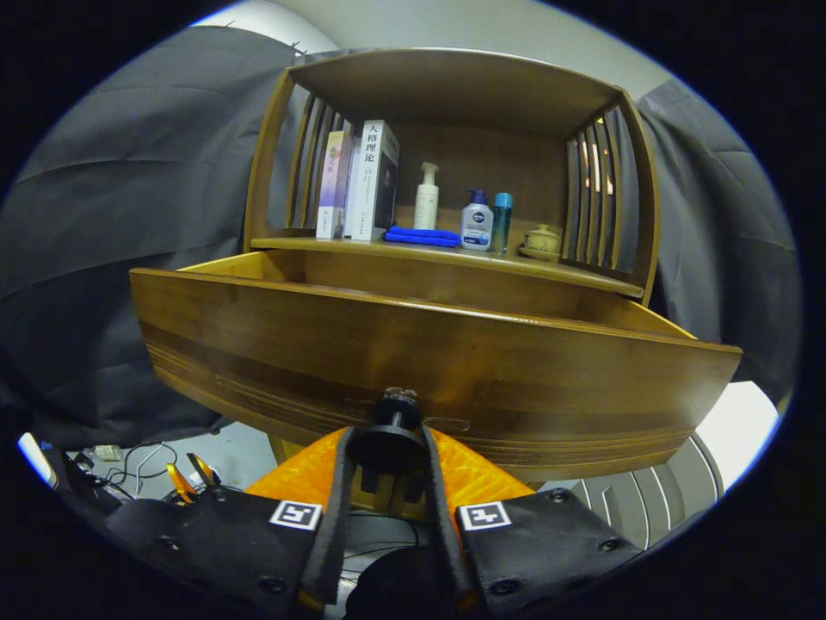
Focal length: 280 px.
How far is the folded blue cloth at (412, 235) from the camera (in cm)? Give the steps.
True size ≈ 13.3 cm
Edge pixels: (385, 233), (461, 240)
Size in the image = √((461 − 385)² + (240 − 233)²) = 76 px
Distance = focal length × true size / size in the image = 280 × 13.3 / 76 = 49.0 cm
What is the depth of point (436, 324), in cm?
13.0
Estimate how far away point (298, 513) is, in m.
0.060
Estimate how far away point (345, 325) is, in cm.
14.0
